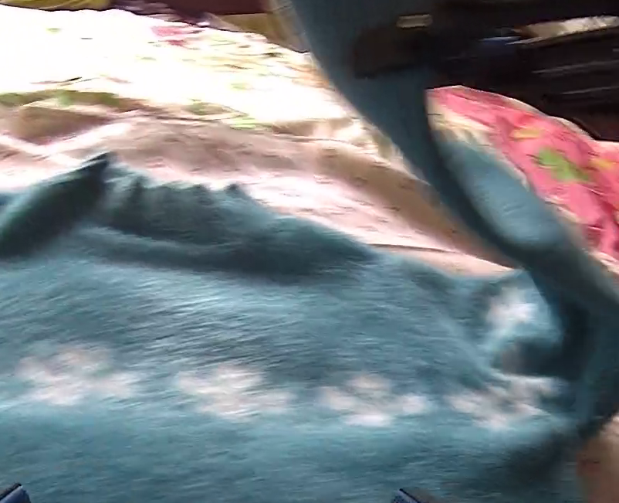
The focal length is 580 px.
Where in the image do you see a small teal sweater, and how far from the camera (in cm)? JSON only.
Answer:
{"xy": [129, 440], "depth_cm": 21.2}

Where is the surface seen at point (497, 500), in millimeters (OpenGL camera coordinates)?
(95, -114, -249)

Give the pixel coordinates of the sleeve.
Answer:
(476, 192)

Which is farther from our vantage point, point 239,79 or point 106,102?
point 239,79

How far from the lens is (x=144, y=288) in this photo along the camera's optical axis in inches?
11.98

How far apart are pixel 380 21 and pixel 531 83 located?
0.231 feet

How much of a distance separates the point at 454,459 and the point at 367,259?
0.171 metres

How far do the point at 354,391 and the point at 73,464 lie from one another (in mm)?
149

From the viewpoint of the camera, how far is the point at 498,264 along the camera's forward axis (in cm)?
50.4

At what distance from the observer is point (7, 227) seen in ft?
0.995

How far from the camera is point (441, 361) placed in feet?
1.074

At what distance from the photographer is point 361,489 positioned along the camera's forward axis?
8.92 inches

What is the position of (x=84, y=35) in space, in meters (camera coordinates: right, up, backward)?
(-0.344, 0.364, -0.838)

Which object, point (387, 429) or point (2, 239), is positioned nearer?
point (387, 429)

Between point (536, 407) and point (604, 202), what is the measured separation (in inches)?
23.59

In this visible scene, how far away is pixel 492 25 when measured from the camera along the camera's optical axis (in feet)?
0.545

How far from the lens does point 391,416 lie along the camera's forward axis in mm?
280

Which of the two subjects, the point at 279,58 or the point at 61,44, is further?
the point at 279,58

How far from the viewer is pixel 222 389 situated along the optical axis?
262mm
